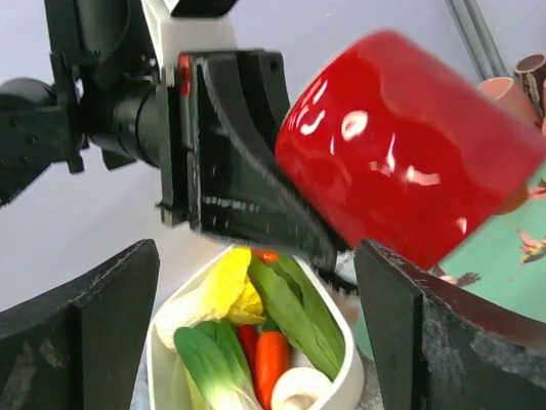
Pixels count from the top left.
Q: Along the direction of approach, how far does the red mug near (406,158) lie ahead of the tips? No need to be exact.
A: Approximately 4 cm
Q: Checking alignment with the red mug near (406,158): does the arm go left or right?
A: Right
